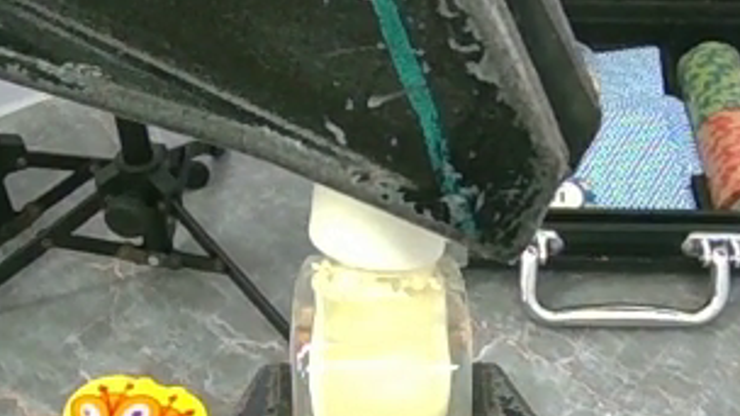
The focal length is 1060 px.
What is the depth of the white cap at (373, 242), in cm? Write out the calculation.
Actual size ≈ 1.5 cm
Edges: (311, 216), (432, 267)
Size in the image = √((432 − 311)² + (267 − 216)²) = 131 px
Depth = focal length × actual size ÷ size in the image = 1060 × 1.5 ÷ 131 = 12.1 cm
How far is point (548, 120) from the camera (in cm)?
10.5
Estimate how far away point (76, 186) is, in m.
0.568
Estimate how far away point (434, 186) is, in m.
0.108
